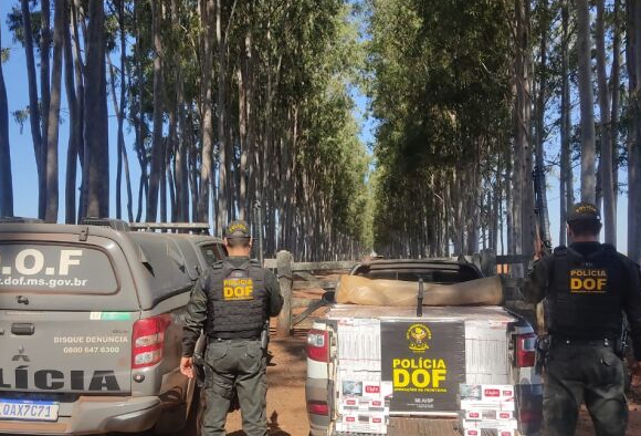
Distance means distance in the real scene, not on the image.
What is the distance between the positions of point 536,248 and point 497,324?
1.25 metres

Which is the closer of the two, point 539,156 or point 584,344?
point 584,344

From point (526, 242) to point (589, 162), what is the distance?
5906 millimetres

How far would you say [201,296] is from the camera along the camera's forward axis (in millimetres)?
4720

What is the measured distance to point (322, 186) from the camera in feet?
174

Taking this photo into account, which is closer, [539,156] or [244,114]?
[539,156]

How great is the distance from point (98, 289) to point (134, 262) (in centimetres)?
33

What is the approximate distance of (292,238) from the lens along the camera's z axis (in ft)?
125

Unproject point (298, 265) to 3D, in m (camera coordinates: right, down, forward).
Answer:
(-0.51, 1.12, 14.14)

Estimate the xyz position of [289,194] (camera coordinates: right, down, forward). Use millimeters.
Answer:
(-1875, -1399, 35553)

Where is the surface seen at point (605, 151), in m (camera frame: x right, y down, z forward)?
(6.02, -1.41, 12.86)

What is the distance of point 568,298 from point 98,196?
970 cm

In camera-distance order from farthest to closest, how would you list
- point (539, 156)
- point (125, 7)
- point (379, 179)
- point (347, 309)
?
point (379, 179)
point (125, 7)
point (539, 156)
point (347, 309)

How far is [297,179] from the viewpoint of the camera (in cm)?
4369

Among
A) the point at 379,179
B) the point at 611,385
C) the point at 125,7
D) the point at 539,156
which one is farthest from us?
the point at 379,179

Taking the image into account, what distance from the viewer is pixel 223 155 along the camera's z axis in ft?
77.4

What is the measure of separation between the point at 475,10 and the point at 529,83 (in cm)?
279

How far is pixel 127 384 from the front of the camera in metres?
4.45

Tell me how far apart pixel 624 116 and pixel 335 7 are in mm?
16695

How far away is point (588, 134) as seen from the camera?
1107 cm

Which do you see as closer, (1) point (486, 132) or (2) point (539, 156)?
(2) point (539, 156)

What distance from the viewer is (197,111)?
29.9 metres

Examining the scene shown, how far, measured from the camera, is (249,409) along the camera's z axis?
182 inches
